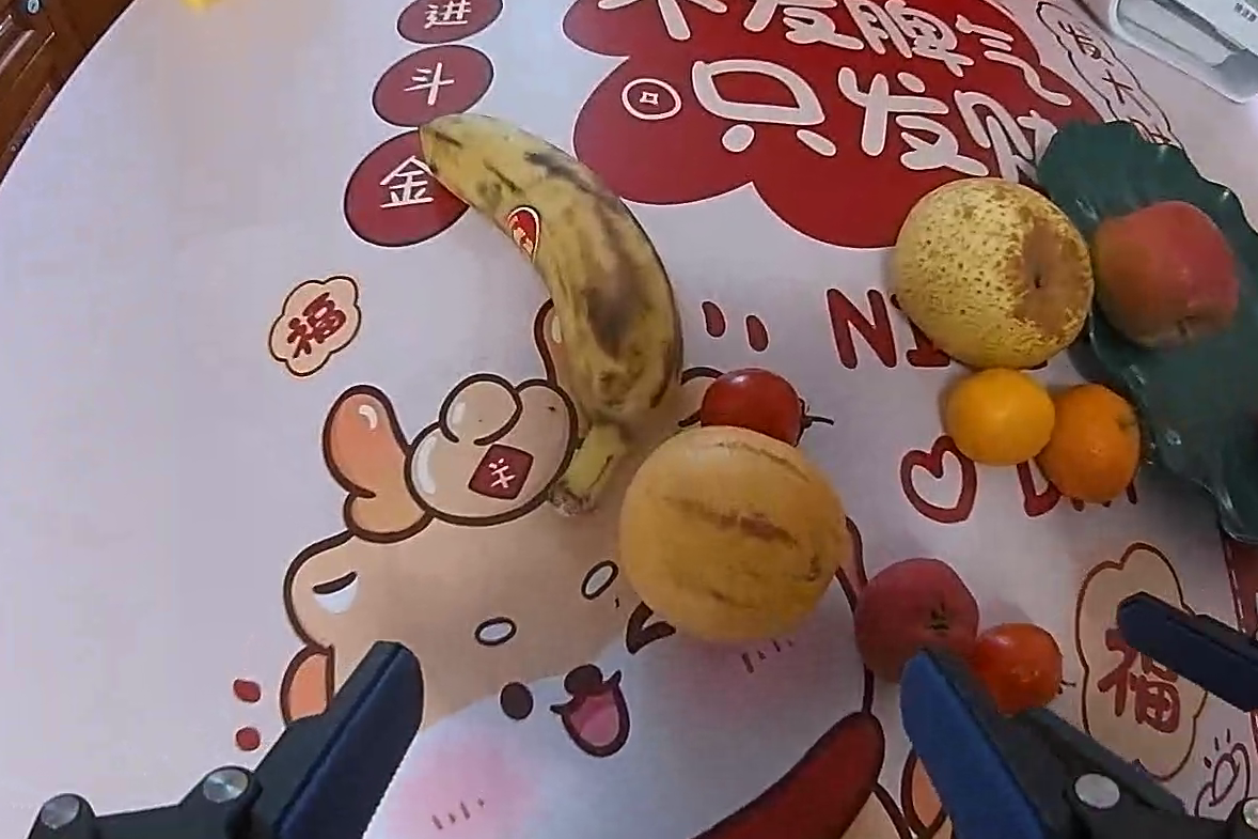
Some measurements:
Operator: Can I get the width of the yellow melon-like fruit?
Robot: 50 mm
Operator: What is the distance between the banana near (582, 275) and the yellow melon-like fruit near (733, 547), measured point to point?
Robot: 89 mm
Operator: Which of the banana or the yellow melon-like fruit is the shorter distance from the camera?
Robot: the yellow melon-like fruit
